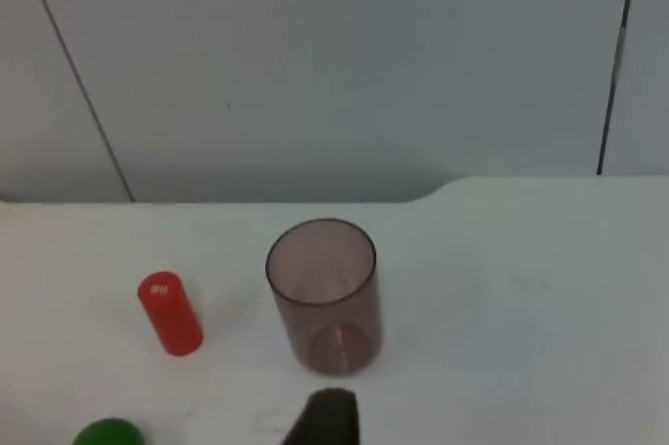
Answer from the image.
true width of the red cylinder located at (164, 300):
2.8 centimeters.
